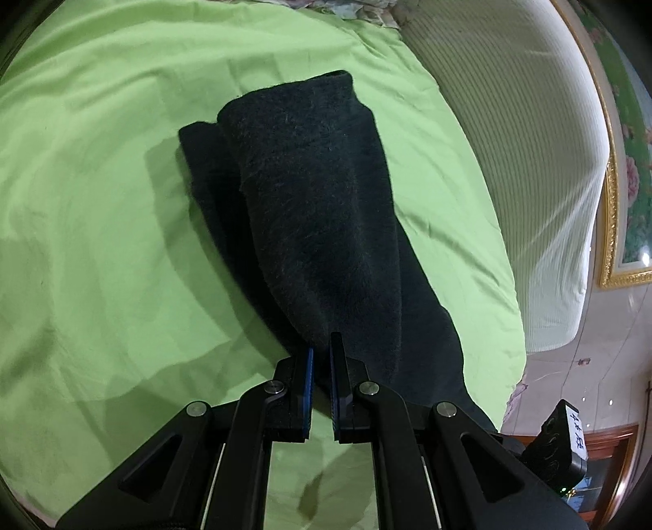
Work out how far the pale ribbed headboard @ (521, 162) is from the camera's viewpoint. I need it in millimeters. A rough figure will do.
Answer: 343
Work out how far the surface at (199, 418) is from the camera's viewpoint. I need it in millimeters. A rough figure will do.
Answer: 56
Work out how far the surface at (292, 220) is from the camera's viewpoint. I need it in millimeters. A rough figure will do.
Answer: 105
